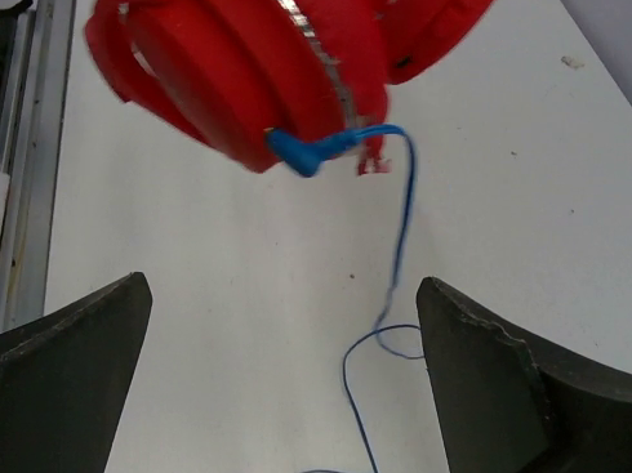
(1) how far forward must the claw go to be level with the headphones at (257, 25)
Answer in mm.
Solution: Around 28 millimeters forward.
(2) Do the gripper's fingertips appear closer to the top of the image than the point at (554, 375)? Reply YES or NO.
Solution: YES.
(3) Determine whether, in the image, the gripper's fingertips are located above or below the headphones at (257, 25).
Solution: The gripper's fingertips appear below the headphones at (257, 25) in the image.
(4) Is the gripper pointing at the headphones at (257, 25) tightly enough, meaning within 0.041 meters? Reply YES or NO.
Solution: NO
